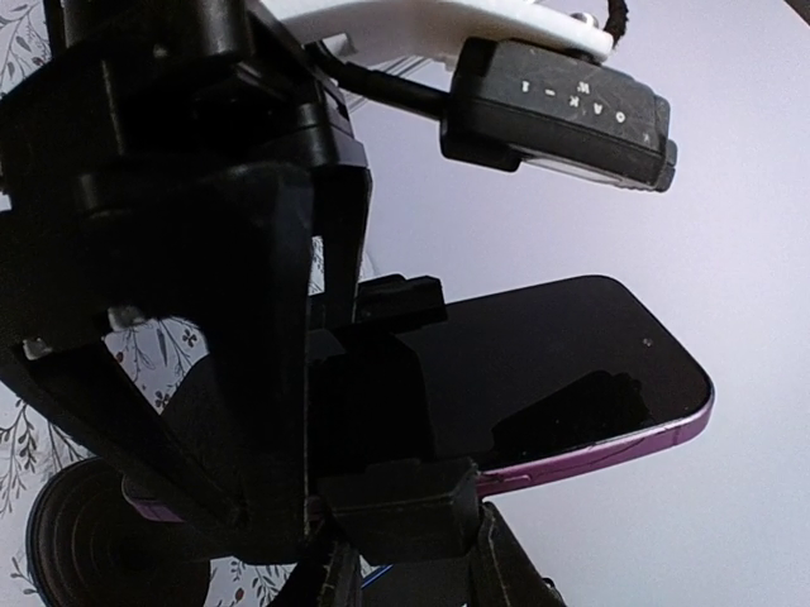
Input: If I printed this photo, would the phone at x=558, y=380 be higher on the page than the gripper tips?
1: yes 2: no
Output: 1
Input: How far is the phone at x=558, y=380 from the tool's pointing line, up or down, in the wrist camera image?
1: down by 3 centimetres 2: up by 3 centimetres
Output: 2
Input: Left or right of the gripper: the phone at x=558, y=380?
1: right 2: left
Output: 1
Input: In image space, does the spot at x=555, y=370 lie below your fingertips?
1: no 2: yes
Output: 1
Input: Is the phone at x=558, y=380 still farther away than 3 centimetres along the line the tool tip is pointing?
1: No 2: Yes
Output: 1
